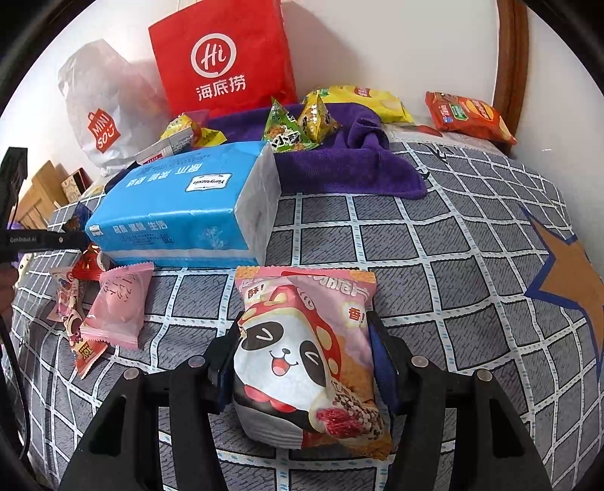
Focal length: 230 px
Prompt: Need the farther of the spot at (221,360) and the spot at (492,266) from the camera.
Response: the spot at (492,266)

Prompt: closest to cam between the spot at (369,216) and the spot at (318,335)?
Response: the spot at (318,335)

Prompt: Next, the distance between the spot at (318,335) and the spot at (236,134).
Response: 13.8 inches

